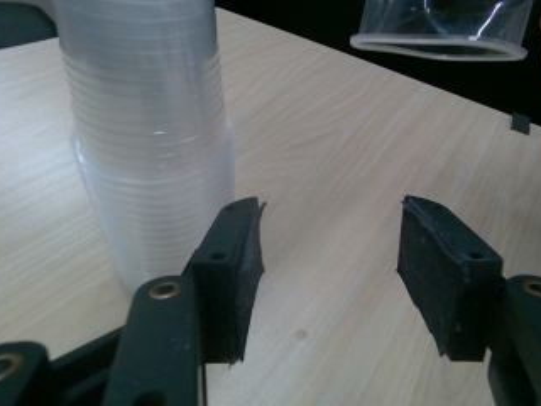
1. How far away does the surface at (450,136) sit from the point where this was shot? Report lengths in cm. Just the number.
37.9
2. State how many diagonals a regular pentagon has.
Five diagonals
3. The surface at (398,197) vs the spot at pixel (442,29): is the first one nearer the camera? (yes/no)
no
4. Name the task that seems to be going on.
Probably stacking or unstacking cups
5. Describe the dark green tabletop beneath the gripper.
The tabletop isn't dark green; it's a pale wood-grain surface.
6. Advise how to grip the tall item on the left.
Gently, to avoid crushing or toppling it
